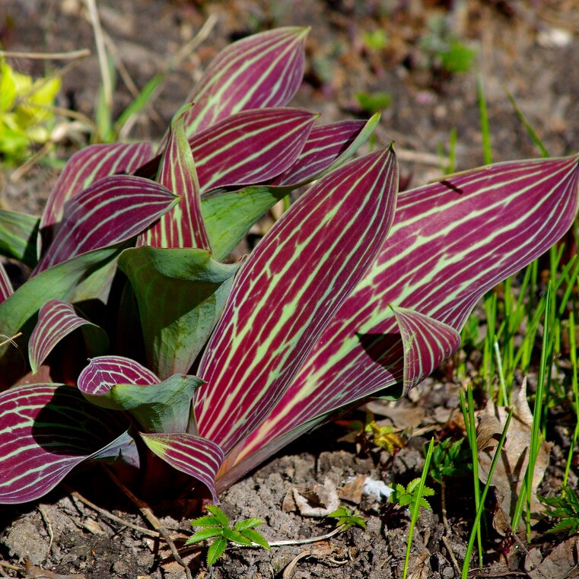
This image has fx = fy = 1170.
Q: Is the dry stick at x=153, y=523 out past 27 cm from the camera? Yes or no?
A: Yes.
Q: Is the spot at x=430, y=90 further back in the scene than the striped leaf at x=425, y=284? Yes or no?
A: Yes.
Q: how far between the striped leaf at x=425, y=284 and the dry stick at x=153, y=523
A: I'd say 14.6 cm.
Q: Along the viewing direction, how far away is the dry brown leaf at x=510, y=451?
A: Its depth is about 48.5 cm.
